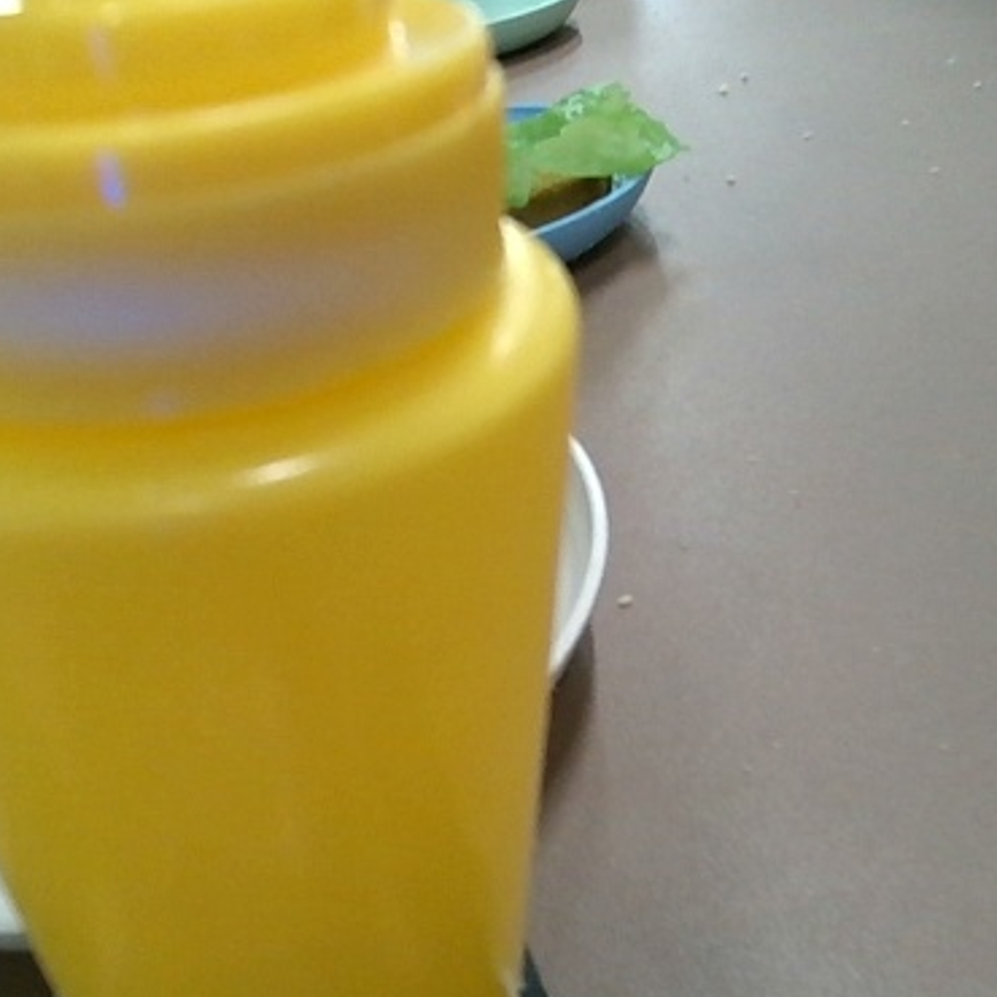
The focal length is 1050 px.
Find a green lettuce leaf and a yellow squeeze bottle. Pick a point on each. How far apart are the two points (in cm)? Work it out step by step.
Green lettuce leaf: pixel (596, 133), depth ~ 38.1 cm
Yellow squeeze bottle: pixel (171, 389), depth ~ 5.5 cm
Offset in the image plane ~ 17.2 cm
Depth offset = 38.1 - 5.5 = 32.6 cm
Straight-line distance = sqrt(offset in the image plane**2 + depth offset**2) = sqrt(17.2**2 + 32.6**2) = 36.9 cm
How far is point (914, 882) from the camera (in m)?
0.173
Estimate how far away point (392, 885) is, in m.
0.074
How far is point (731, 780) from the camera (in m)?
0.196
